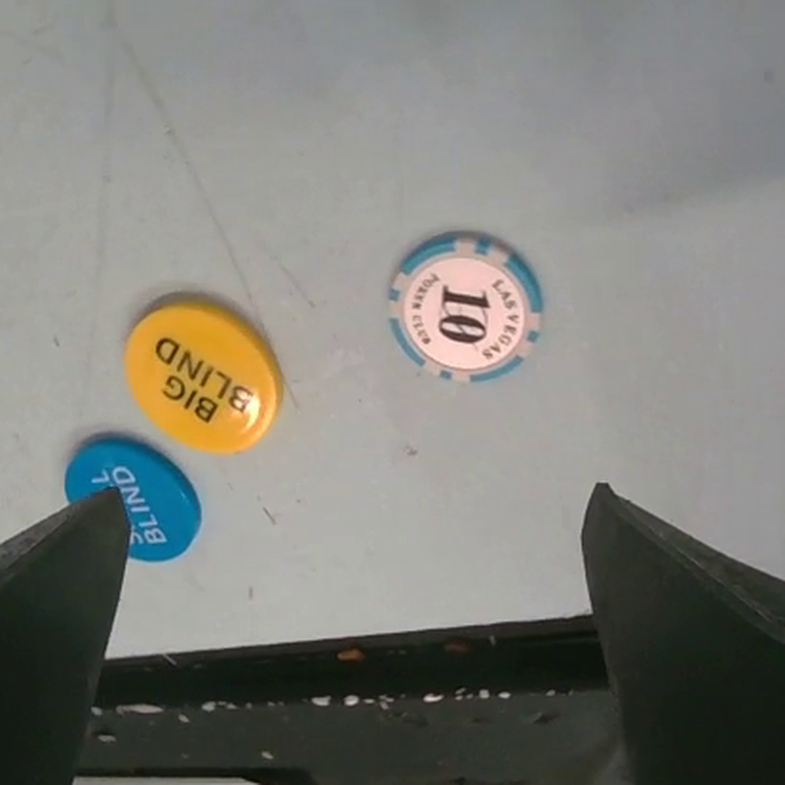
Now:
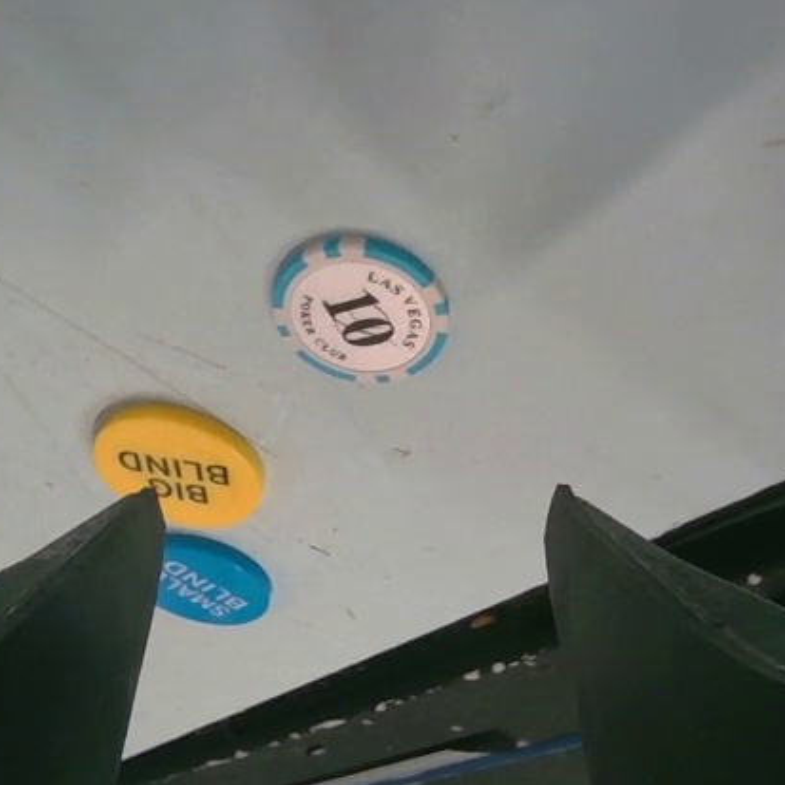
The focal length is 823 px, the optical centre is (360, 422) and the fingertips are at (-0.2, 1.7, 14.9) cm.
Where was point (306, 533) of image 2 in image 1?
[270, 493]
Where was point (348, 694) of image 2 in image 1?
[180, 684]
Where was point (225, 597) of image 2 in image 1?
[148, 526]
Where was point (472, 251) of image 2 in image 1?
[583, 302]
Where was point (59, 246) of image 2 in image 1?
[253, 132]
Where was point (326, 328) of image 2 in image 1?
[430, 310]
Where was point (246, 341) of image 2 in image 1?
[352, 289]
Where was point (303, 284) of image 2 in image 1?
[439, 263]
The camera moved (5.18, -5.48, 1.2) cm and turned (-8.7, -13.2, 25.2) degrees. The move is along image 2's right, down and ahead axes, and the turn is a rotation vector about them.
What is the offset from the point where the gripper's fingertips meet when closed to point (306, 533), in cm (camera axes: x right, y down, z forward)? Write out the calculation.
Same point in image 1: (270, 493)
Lens distortion: small
Without the rotation = (270, 493) rotated by (8.7, 13.2, -25.2) degrees = (466, 361)
Shift in y = 361 - 533 = -172 px
Pixels from centre = 361 - 422 = -61 px
Depth = (focal length · move down - pixels from centre · move ahead) / shift = (823 · (-5.48) - (-61) · 1.2) / (-172) = (-4510.04 - (-73.2)) / (-172) = -4436.84 / (-172) = 25.8 cm
Right of the camera = (x - centre x) · depth / focal length = (306 - 360) · 25.8 / 823 = -1.7 cm
Down from the camera = (y - centre y) · depth / focal length = (533 - 422) · 25.8 / 823 = 3.5 cm
Offset = (right, down, depth) - fingertips = (-1.7, 3.5, 25.8) - (-0.2, 1.7, 14.9) = (-1.5, 1.8, 10.9) cm
Between the fingers? no
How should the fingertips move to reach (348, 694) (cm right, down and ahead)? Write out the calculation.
Same point in image 1: (180, 684)
Lens distortion: small
Without the rotation = (180, 684) rotated by (8.7, 13.2, -25.2) degrees = (466, 562)
Shift in y = 562 - 694 = -132 px
Pixels from centre = 562 - 422 = 140 px
Depth = (focal length · move down - pixels from centre · move ahead) / shift = (823 · (-5.48) - 140 · 1.2) / (-132) = (-4510.04 - 168) / (-132) = -4678.04 / (-132) = 35.4 cm
Right of the camera = (x - centre x) · depth / focal length = (348 - 360) · 35.4 / 823 = -0.5 cm
Down from the camera = (y - centre y) · depth / focal length = (694 - 422) · 35.4 / 823 = 11.7 cm
Offset = (right, down, depth) - fingertips = (-0.5, 11.7, 35.4) - (-0.2, 1.7, 14.9) = (-0.3, 10.0, 20.5) cm
Between the fingers? no
